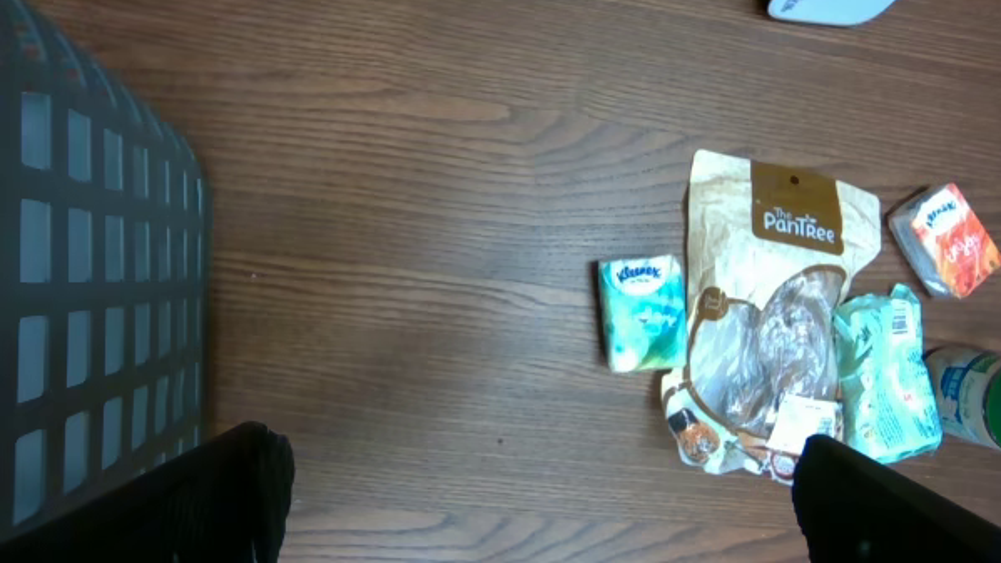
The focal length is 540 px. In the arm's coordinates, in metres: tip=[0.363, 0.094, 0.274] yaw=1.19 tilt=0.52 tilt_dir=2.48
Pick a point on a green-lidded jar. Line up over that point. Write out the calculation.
Green-lidded jar: pixel (1000, 395)
Going straight down, the gripper lands at: (472, 330)
Gap right in the picture ≈ 0.343 m
Gap up in the picture ≈ -0.039 m
Picture right, in the arm's axes = (cos(yaw), sin(yaw)) = (cos(1.19), sin(1.19)) = (0.372, 0.928)
Picture up, in the arm's axes = (-sin(yaw), cos(yaw)) = (-0.928, 0.372)
Move = gap right · picture right + gap up · picture up = 0.343 · (0.372, 0.928) + (-0.039) · (-0.928, 0.372) = (0.164, 0.304) m
Target = tip + move = (0.363, 0.094) + (0.164, 0.304) = (0.527, 0.398) m
Length of the move = √(0.164² + 0.304²) = 0.345 m
Lined up before moving (within 0.02 m)? 0.345 ≥ 0.02, so no
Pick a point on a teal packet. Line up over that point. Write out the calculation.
Teal packet: pixel (893, 430)
Going straight down, the gripper lands at: (472, 330)
Gap right in the picture ≈ 0.300 m
Gap up in the picture ≈ -0.071 m
Picture right, in the arm's axes = (cos(yaw), sin(yaw)) = (cos(1.19), sin(1.19)) = (0.372, 0.928)
Picture up, in the arm's axes = (-sin(yaw), cos(yaw)) = (-0.928, 0.372)
Move = gap right · picture right + gap up · picture up = 0.300 · (0.372, 0.928) + (-0.071) · (-0.928, 0.372) = (0.177, 0.252) m
Target = tip + move = (0.363, 0.094) + (0.177, 0.252) = (0.540, 0.346) m
Length of the move = √(0.177² + 0.252²) = 0.308 m
Lined up before moving (within 0.02 m)? 0.308 ≥ 0.02, so no
